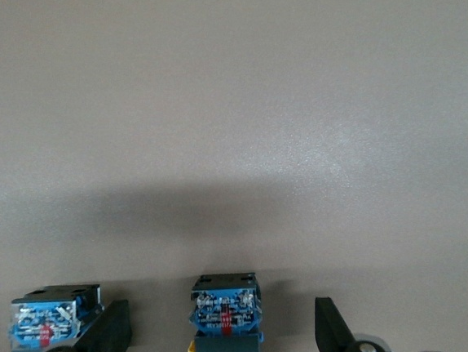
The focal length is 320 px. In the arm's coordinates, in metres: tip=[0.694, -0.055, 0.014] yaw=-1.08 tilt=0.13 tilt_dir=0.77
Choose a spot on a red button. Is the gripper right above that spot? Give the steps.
Red button: at (224, 312)
Spot straight below the gripper: (222, 304)
Offset right in the image ~ 0.002 m
Offset up in the image ~ -0.003 m
Image right, in the arm's axes = (cos(yaw), sin(yaw)) = (cos(-1.08), sin(-1.08)) = (0.471, -0.882)
Image up, in the arm's axes = (-sin(yaw), cos(yaw)) = (0.882, 0.471)
Move = offset right * image right + offset up * image up = 0.002 * (0.471, -0.882) + (-0.003) * (0.882, 0.471) = (-0.002, -0.003) m
Target = tip + move = (0.694, -0.055) + (-0.002, -0.003) = (0.692, -0.058) m
Distance to move = sqrt((-0.002)**2 + (-0.003)**2) = 0.004 m
Lined up (within 0.02 m)? 0.004 < 0.02, so yes
